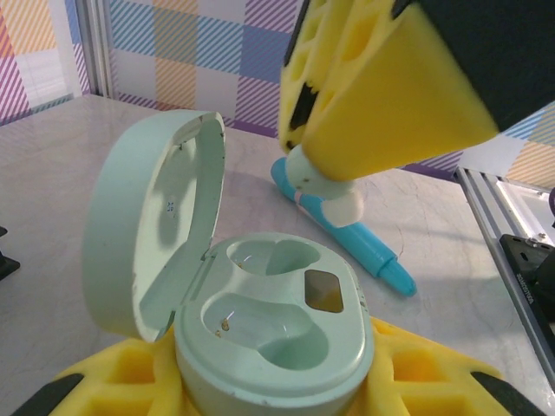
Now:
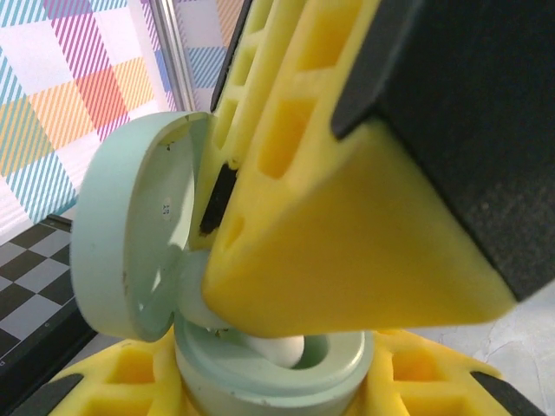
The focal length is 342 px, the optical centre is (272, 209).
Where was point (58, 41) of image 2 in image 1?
out of view
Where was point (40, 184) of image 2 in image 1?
out of view
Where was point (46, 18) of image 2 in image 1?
out of view
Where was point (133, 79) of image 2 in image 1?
[28, 15]
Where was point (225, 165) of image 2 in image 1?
moved
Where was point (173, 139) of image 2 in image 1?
moved
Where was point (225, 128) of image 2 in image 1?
moved
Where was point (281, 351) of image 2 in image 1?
moved
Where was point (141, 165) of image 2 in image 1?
moved
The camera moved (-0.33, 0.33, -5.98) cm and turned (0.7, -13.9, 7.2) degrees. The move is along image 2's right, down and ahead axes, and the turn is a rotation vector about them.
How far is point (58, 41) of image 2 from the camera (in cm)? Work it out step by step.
Same point in image 1: out of view, so can't triangulate
Depth ~ 53.0 cm
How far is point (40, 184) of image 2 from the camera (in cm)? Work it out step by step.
Same point in image 1: out of view, so can't triangulate
Depth ~ 52.9 cm
